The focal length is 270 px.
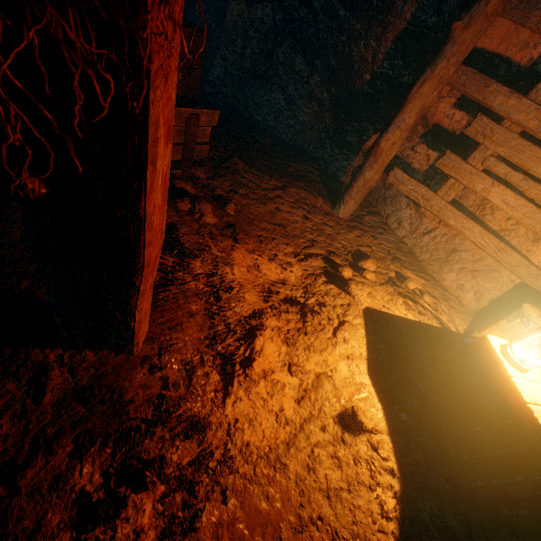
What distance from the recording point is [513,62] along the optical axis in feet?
11.0

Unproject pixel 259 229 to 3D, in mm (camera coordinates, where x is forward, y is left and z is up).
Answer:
(3684, 144, 558)

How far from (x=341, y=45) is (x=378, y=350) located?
495 centimetres

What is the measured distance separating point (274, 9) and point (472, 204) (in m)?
4.82

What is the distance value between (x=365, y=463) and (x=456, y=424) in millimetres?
897

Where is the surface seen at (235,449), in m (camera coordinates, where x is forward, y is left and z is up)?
(1.91, 0.25, -1.26)

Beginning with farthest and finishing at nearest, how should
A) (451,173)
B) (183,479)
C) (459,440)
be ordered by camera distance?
(451,173), (459,440), (183,479)

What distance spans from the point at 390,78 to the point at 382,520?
5.35 metres

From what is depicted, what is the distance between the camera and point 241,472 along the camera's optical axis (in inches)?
73.0

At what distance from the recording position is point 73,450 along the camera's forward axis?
1.60 meters

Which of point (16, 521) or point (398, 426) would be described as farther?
point (398, 426)

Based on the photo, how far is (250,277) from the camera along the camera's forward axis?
10.1ft

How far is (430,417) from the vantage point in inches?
99.1

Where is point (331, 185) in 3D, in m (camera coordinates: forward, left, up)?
(5.45, -1.23, 1.71)

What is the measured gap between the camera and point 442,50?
10.4 ft

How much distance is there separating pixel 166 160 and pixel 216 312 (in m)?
1.76

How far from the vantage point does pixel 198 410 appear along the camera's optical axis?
78.3 inches

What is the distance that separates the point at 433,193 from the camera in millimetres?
4004

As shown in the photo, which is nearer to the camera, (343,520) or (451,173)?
(343,520)

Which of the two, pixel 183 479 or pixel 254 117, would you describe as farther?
pixel 254 117

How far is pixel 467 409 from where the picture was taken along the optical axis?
2256 millimetres

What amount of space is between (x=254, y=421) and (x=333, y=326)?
1238 millimetres

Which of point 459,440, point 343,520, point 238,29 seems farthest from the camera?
point 238,29
